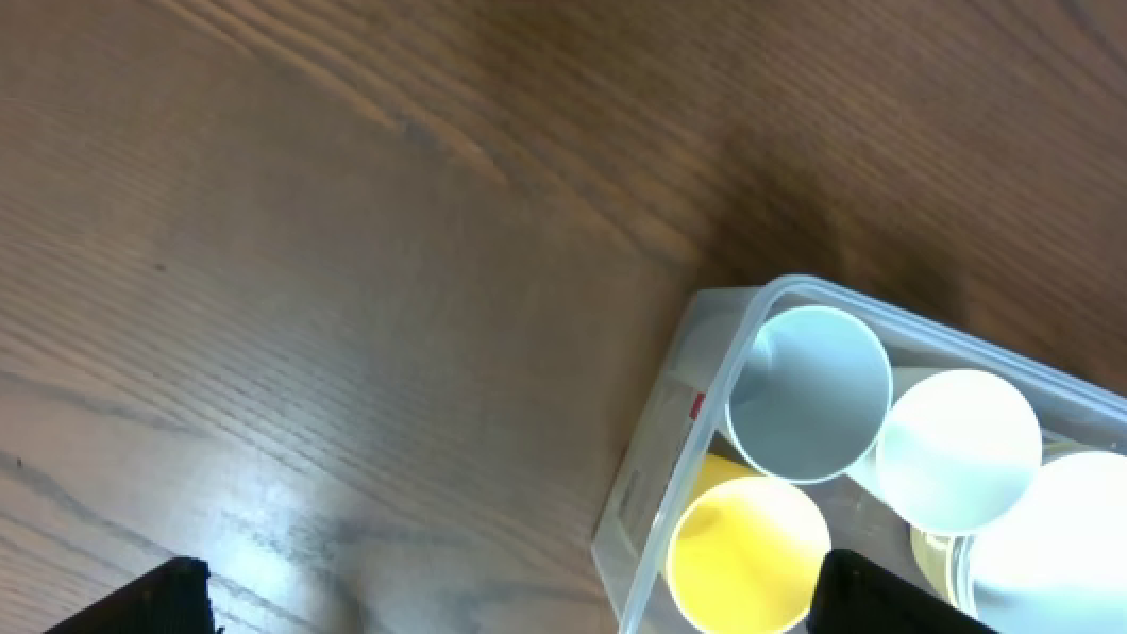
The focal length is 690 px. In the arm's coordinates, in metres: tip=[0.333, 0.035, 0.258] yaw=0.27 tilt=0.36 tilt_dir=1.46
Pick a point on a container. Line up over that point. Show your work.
Container: at (1077, 409)
Where the gripper would land: (426, 348)
Gap right in the image ≈ 0.297 m
Gap up in the image ≈ -0.020 m
Image right, in the arm's axes = (cos(yaw), sin(yaw)) = (cos(0.27), sin(0.27)) = (0.964, 0.267)
Image up, in the arm's axes = (-sin(yaw), cos(yaw)) = (-0.267, 0.964)
Move = gap right × image right + gap up × image up = 0.297 × (0.964, 0.267) + (-0.020) × (-0.267, 0.964) = (0.292, 0.060) m
Target = tip + move = (0.333, 0.035) + (0.292, 0.060) = (0.625, 0.095) m
Length of the move = √(0.292² + 0.060²) = 0.298 m
Lined up already (within 0.02 m)? 0.298 ≥ 0.02, so no
